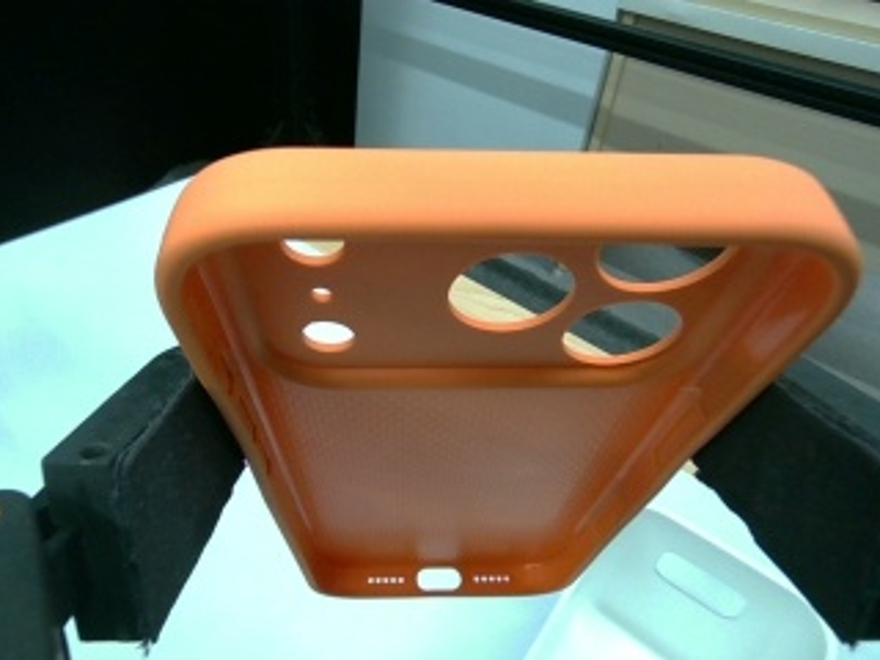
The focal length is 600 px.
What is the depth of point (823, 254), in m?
0.057
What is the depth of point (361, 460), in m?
0.104
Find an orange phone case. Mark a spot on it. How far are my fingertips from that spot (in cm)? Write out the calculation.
Where the fingertips would meet: at (464, 364), depth ~ 11.2 cm
Orange phone case: at (482, 400), depth ~ 8.7 cm
Ahead = object depth - fingertip depth = 8.7 - 11.2 = -2.5 cm
Right of the fingertips ~ 0.1 cm
Down from the fingertips ~ 0.4 cm
Total distance = sqrt(ahead**2 + right**2 + down**2) = sqrt((-2.5)**2 + 0.1**2 + 0.4**2) = 2.5 cm
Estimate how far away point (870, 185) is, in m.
1.149
